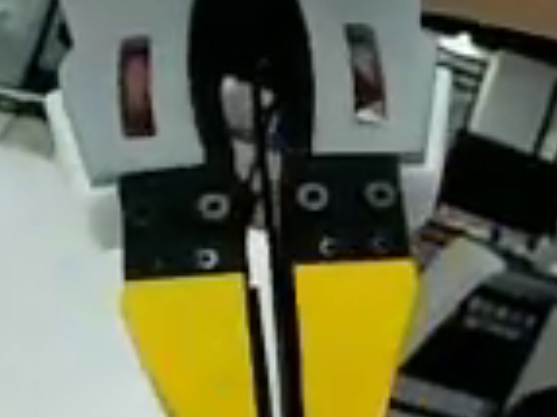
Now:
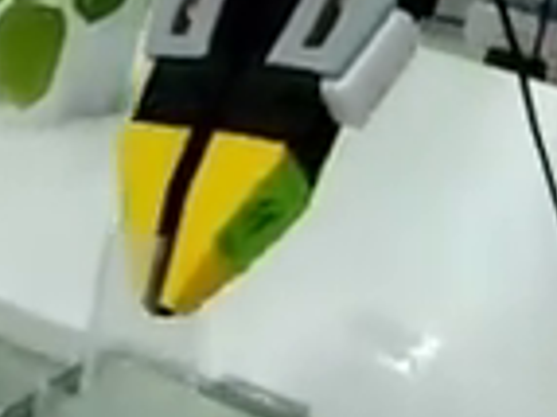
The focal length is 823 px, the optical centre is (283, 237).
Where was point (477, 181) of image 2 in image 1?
hidden
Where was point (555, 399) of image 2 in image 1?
out of view
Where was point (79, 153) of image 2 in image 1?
out of view
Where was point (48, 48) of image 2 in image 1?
out of view
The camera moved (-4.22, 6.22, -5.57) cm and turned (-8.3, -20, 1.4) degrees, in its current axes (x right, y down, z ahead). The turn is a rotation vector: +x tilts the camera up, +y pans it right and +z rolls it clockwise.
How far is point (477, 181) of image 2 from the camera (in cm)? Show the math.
Same point in image 1: hidden, so can't triangulate
Estimated depth: about 84.2 cm
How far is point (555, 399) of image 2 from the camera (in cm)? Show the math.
Same point in image 1: out of view, so can't triangulate
Estimated depth: about 43.6 cm
